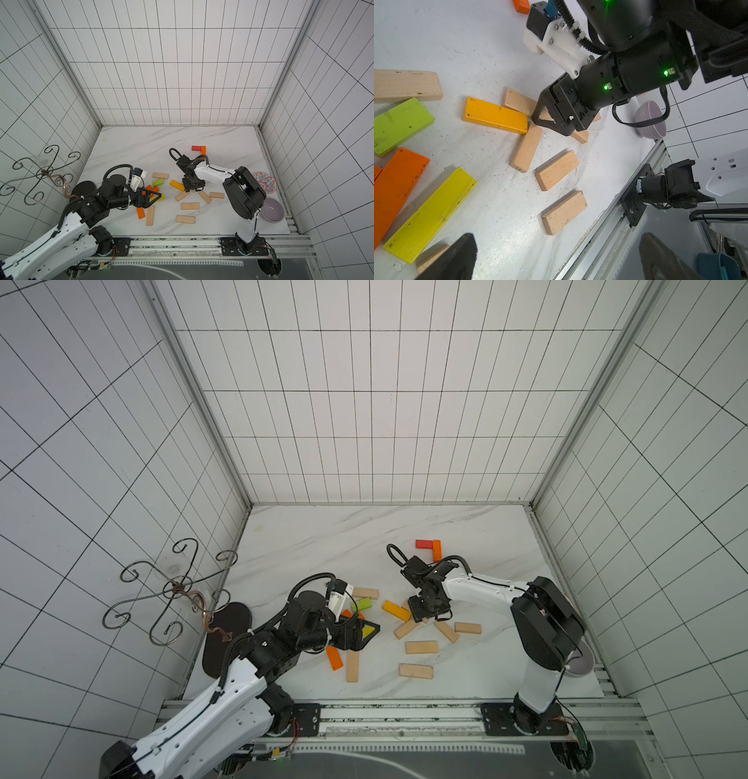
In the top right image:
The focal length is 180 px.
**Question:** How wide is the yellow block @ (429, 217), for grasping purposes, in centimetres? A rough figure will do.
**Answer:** 3cm

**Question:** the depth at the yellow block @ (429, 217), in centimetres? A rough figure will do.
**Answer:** 18cm

